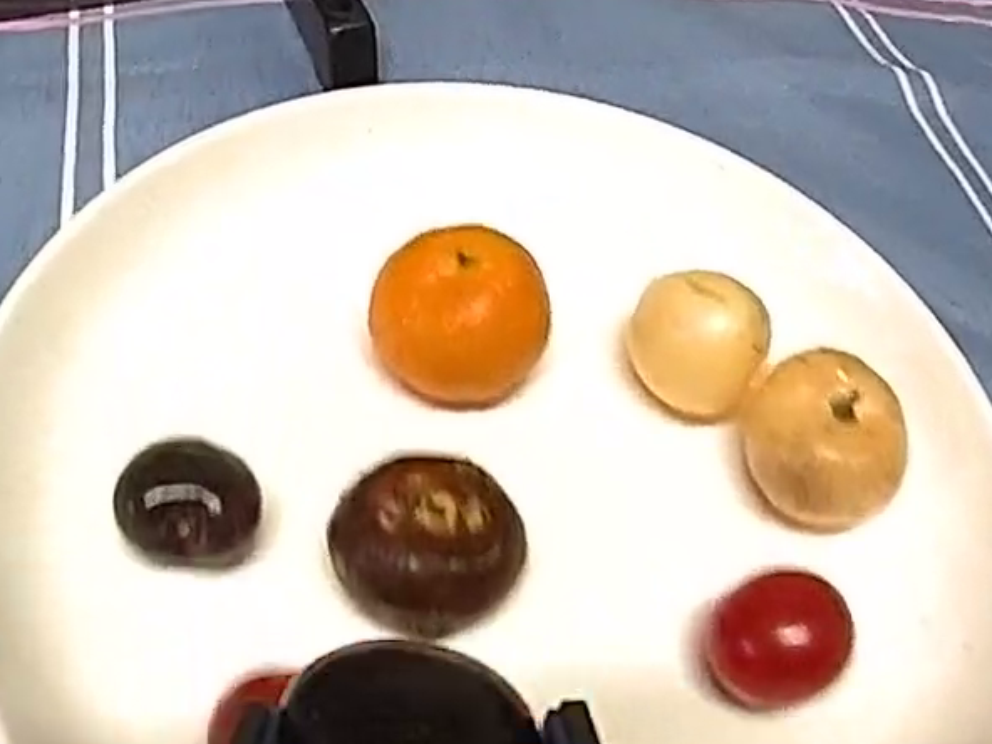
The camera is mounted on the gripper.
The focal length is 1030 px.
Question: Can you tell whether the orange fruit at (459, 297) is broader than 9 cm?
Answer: No

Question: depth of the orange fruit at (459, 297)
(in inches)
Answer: Approx. 9 in

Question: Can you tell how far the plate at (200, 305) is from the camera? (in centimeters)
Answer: Approx. 26 cm

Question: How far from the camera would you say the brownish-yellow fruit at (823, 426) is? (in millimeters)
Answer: Approx. 233 mm

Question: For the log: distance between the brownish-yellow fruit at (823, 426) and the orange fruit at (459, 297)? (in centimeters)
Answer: Approx. 9 cm

